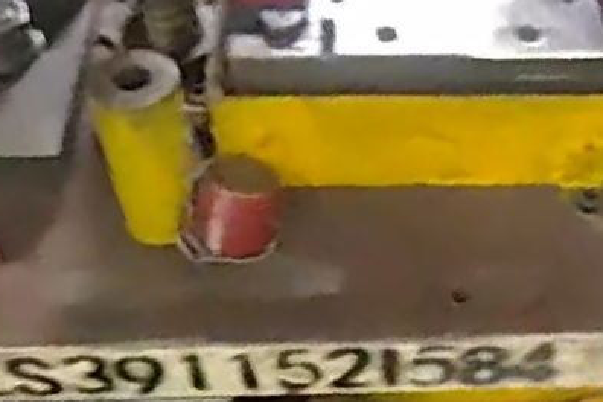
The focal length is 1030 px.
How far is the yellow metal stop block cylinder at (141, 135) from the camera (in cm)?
48.9
